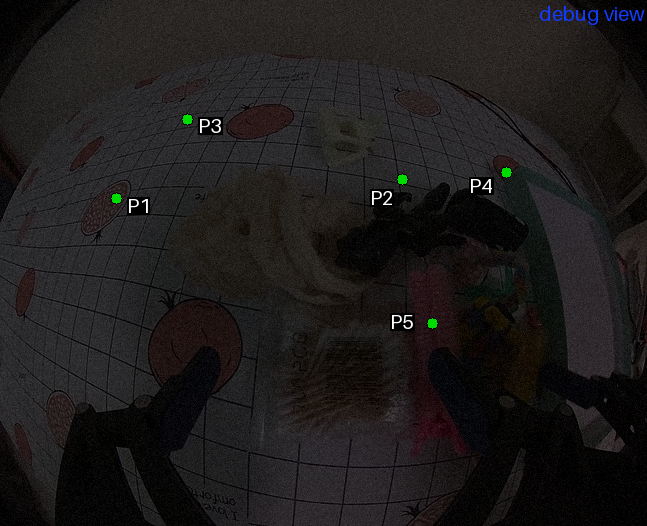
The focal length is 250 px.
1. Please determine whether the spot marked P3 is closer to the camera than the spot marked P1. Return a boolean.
False
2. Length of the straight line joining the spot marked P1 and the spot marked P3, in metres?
0.117
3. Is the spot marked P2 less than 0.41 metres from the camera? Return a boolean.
True
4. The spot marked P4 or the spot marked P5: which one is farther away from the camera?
spot marked P4
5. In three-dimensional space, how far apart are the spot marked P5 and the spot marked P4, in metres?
0.222
